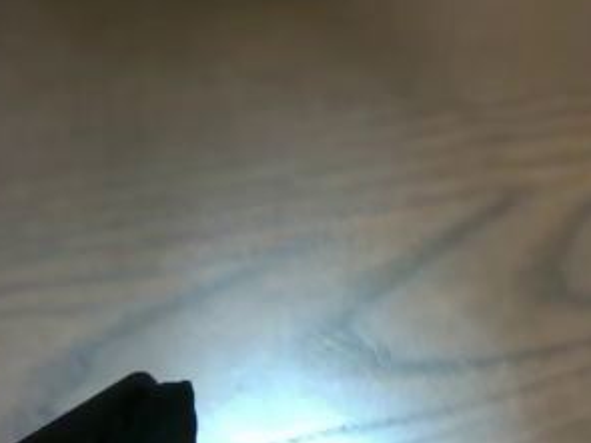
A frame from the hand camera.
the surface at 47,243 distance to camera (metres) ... 0.247
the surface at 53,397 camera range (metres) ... 0.254
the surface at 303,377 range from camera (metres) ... 0.265
